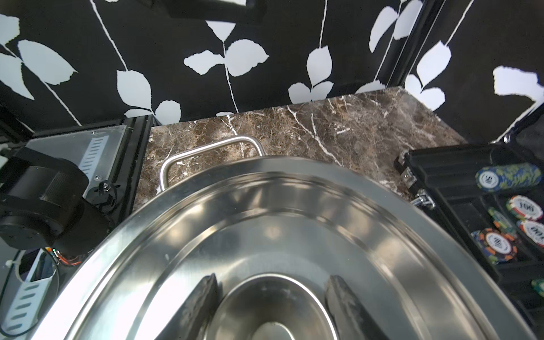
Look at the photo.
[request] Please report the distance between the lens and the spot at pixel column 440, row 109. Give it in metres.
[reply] approx. 0.485 m
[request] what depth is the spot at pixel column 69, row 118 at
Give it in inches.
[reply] approx. 17.8 in
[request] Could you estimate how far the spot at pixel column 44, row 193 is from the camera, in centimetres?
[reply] approx. 21.5 cm
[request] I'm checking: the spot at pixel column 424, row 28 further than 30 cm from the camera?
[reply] yes
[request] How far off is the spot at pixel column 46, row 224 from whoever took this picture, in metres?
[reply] approx. 0.219 m
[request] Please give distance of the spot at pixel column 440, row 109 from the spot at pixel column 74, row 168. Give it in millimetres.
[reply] approx. 743 mm
